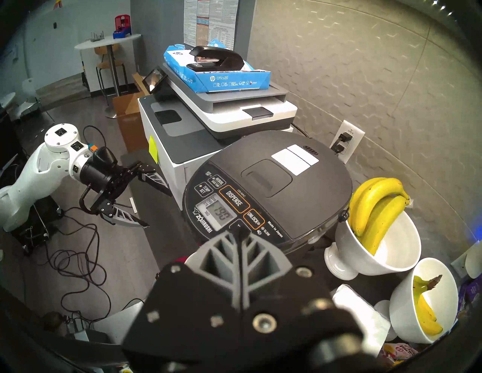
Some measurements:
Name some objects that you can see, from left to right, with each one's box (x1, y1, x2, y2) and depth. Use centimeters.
round white table: [74, 34, 142, 118], 178.3 cm
cardboard box: [112, 92, 149, 153], 204.5 cm
white printer: [139, 64, 297, 210], 51.5 cm
cardboard box: [164, 39, 271, 93], 51.5 cm
black stapler: [186, 46, 244, 72], 48.8 cm
white wall outlet: [330, 120, 365, 164], 53.2 cm
yellow banana: [348, 177, 386, 227], 42.0 cm
yellow banana: [352, 178, 409, 237], 38.7 cm
yellow banana: [359, 196, 406, 255], 36.3 cm

